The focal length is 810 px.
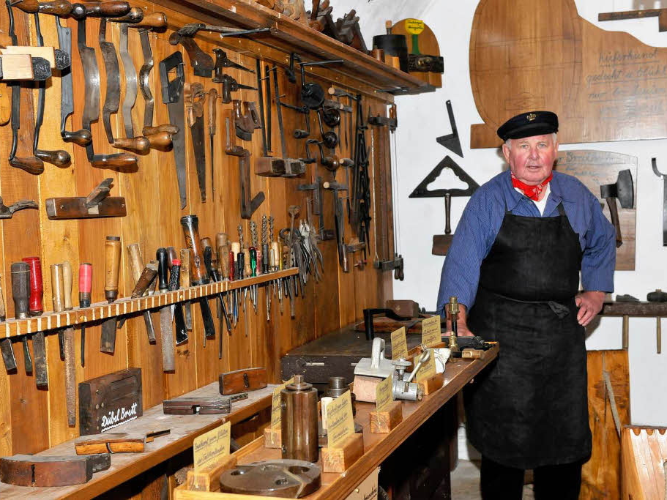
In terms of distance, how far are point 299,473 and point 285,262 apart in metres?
2.29

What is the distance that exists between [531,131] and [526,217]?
42 cm

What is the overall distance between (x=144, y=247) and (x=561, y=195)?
7.17 feet

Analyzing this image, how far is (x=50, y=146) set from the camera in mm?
2446

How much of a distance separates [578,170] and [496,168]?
0.55 m

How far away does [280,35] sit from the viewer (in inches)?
139

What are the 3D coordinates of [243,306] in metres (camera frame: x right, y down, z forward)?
(-0.40, 0.25, 3.63)

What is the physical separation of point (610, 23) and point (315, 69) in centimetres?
221

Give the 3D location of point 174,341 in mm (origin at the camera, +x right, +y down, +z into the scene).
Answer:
(-607, 350, 3095)

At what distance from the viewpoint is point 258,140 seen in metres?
3.83

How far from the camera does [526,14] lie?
18.1 ft

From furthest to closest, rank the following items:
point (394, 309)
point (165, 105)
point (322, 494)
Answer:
point (394, 309)
point (165, 105)
point (322, 494)

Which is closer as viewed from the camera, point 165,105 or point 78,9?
point 78,9

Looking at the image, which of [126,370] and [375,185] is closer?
[126,370]

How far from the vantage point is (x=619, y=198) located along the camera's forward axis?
17.6 feet

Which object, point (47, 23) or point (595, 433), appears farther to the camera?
point (595, 433)

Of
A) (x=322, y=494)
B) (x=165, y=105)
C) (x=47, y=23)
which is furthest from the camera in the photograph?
(x=165, y=105)

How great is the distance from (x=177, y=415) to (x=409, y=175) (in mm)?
3441

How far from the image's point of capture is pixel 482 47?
5629 mm

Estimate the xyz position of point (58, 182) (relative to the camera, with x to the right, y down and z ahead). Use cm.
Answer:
(-84, -21, 248)

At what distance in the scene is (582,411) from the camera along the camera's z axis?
13.7ft

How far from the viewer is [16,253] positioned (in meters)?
2.31

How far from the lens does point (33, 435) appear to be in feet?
7.82
